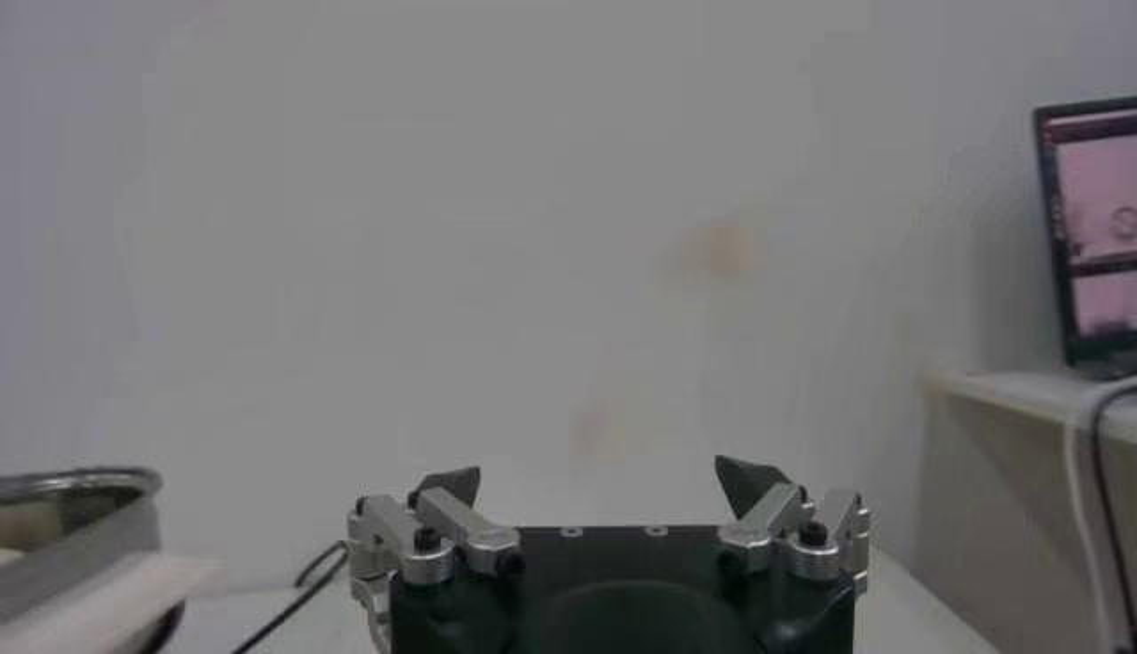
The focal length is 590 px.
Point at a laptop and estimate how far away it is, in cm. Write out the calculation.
Location: (1088, 231)
Edge pixels: (1085, 102), (1085, 370)
Size in the image = 370 - 102 = 268 px
Physical size: about 26.3 cm
Distance = focal length * physical size / size in the image = 590 * 26.3 / 268 = 57.9 cm
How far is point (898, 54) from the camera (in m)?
0.64
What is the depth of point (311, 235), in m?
0.65
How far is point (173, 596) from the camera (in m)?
0.25
